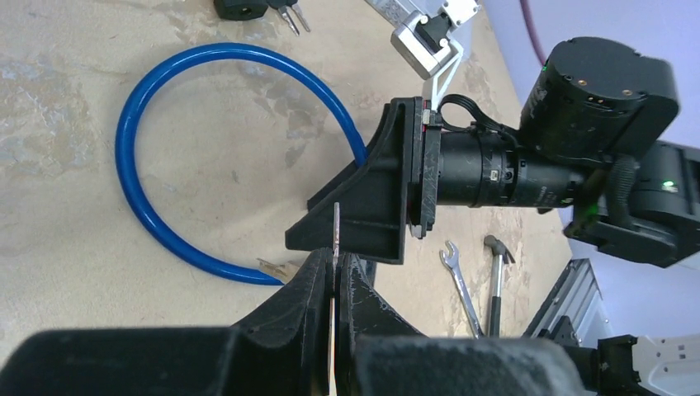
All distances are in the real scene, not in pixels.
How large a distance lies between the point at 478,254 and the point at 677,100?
1.176ft

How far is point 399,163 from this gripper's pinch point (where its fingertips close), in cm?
8.8

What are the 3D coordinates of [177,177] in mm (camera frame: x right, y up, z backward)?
(-137, 18, -272)

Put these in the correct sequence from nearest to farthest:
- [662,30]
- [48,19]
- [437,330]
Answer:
[48,19], [437,330], [662,30]

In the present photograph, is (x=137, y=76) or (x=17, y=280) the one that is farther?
(x=137, y=76)

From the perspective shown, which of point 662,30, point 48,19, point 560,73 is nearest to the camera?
point 560,73

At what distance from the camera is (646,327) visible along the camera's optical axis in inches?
29.01

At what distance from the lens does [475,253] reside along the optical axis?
51.1 centimetres

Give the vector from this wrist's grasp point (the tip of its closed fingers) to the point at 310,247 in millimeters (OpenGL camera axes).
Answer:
(-22, -7, -93)

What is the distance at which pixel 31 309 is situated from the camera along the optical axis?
0.21m

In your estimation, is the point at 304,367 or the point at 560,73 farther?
the point at 560,73

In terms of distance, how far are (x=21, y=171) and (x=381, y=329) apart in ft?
0.84

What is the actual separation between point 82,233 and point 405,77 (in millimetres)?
405

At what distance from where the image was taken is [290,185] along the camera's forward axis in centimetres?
33.6

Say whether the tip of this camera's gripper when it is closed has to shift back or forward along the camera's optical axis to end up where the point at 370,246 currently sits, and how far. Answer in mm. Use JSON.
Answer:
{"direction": "forward", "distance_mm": 82}

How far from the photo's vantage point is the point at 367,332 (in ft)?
0.23

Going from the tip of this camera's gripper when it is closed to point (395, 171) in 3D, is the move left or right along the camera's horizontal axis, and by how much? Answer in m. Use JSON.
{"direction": "right", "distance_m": 0.033}

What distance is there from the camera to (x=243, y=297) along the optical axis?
0.29 meters

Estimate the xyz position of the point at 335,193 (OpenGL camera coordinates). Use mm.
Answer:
(-13, 5, -228)

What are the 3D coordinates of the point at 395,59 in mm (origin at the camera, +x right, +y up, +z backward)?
(55, 191, -479)

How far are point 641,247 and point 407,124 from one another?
172 millimetres

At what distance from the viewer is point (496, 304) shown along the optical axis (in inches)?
19.58

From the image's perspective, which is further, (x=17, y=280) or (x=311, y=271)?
(x=17, y=280)

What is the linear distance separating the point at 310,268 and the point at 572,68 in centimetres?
18.1

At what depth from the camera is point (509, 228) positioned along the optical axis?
1.938 feet

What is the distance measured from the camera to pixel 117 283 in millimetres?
235

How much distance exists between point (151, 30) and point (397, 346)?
0.33m
